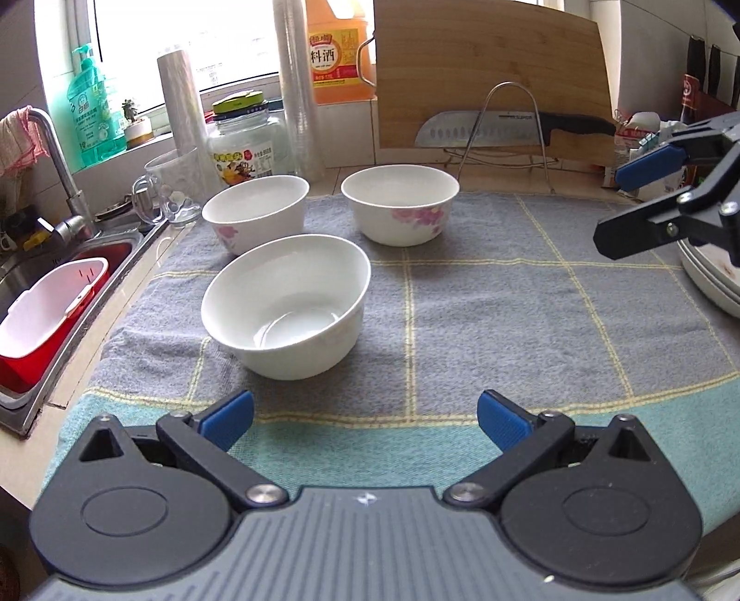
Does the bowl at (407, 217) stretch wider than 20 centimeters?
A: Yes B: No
B: No
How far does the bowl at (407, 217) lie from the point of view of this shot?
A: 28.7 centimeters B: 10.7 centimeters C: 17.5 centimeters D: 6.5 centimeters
A: 28.7 centimeters
